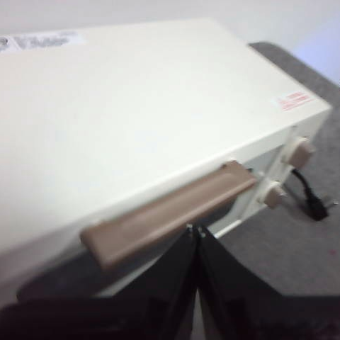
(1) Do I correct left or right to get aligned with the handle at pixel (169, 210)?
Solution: Should be left.
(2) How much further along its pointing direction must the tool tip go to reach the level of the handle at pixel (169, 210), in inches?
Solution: 4 inches along the approach axis.
